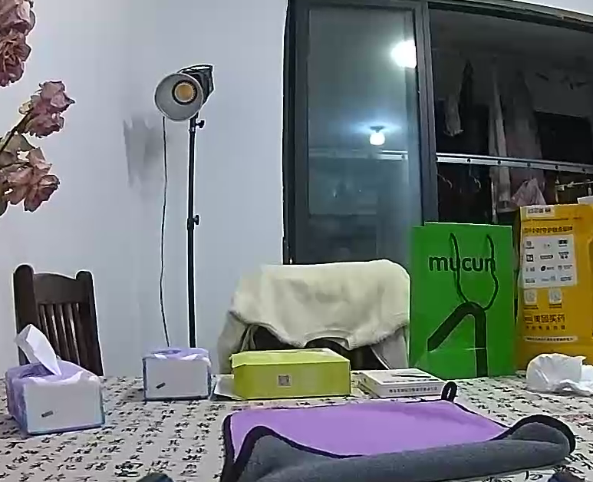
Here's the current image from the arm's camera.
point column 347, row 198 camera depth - 2.56 meters
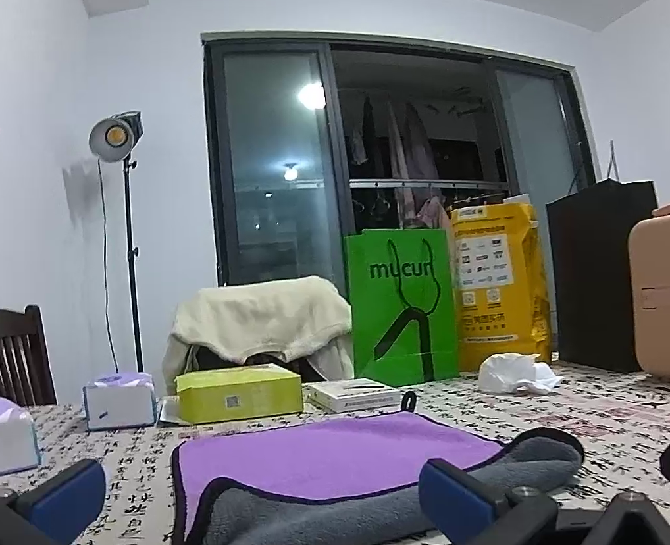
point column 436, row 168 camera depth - 3.79 meters
